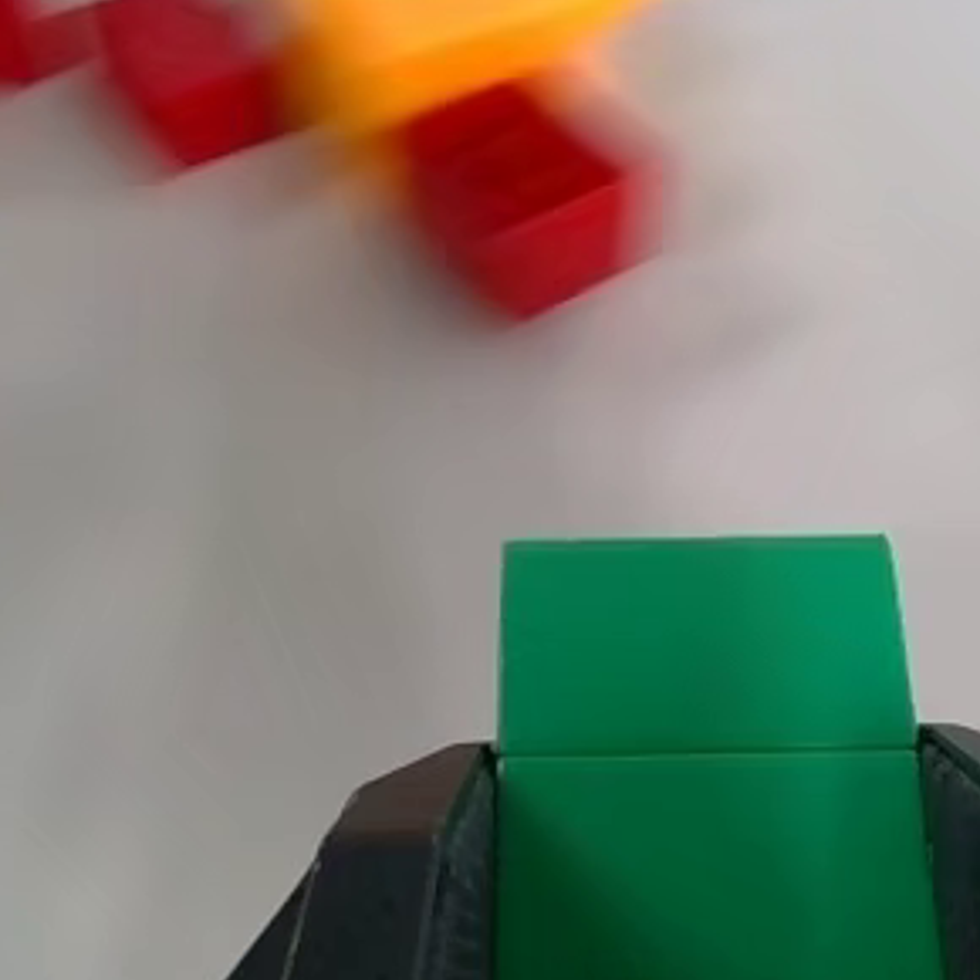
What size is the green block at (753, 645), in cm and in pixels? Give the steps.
Real size ~ 3.1 cm
Edges: (500, 650), (905, 643)
Apparent size = sqrt((905 - 500)**2 + (650 - 643)**2) = 405 px
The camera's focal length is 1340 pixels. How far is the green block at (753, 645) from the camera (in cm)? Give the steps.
Distance from the camera = focal length * real size / apparent size = 1340 * 3.1 / 405 = 10.3 cm
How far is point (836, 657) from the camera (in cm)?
10.1
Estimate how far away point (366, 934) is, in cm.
7.0
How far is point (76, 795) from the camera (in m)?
0.161
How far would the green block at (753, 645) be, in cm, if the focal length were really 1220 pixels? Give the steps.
Distance from the camera = focal length * real size / apparent size = 1220 * 3.1 / 405 = 9.3 cm
